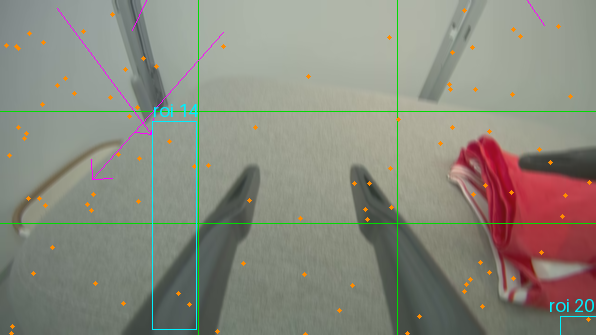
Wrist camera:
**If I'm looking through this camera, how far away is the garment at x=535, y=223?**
20.7cm.

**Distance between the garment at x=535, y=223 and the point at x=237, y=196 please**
28.4cm.

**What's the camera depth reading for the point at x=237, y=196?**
8.6cm.

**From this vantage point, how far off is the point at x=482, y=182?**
27.2cm.

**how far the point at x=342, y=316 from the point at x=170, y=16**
92.3cm.

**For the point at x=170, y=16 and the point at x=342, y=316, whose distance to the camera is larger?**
The point at x=170, y=16.

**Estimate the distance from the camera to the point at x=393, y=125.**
36.1cm.

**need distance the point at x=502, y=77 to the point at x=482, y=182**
68.1cm.

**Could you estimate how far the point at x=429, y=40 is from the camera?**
67.5cm.

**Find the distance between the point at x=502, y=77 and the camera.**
70.3cm.

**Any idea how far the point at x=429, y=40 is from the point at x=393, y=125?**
50.4cm.

